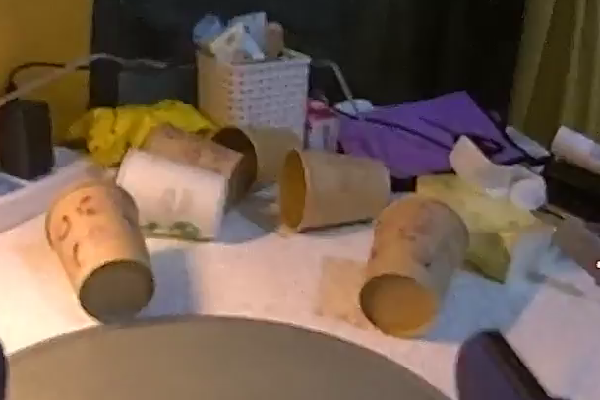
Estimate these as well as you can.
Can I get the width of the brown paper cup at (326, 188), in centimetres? 6.0 centimetres
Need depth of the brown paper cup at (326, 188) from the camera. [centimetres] 49.6 centimetres
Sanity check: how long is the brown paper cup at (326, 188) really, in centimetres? 9.9 centimetres
